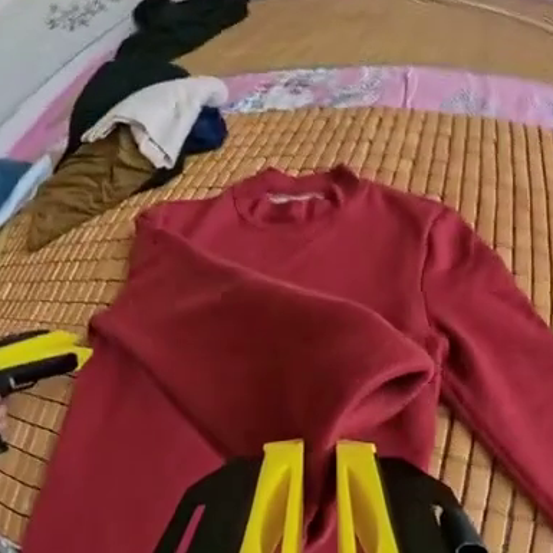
**Question:** Does the spot at pixel (549, 214) sit beyond the 310 mm mark from the camera?
**Answer:** Yes.

**Question:** The spot at pixel (479, 338) and the spot at pixel (43, 493): distance? In mm, please.
**Answer:** 527 mm.

**Question:** what is distance of the spot at pixel (479, 338) to the camera
In mm, please.
**Answer:** 368 mm.

**Question:** The spot at pixel (549, 214) from the spot at pixel (424, 270), distance? In mm, please.
**Answer:** 209 mm.

**Question:** Which is the more faraway one, the spot at pixel (43, 493) or the spot at pixel (497, 464)?
**Answer:** The spot at pixel (43, 493).

**Question:** Find the depth of the spot at pixel (499, 201). In mm, please.
**Answer:** 498 mm.

**Question:** Depth of the spot at pixel (424, 270) from the viewer? In mm, please.
**Answer:** 435 mm.

**Question:** Looking at this photo, what's the depth of the spot at pixel (326, 165)? In mm, please.
**Answer:** 621 mm.

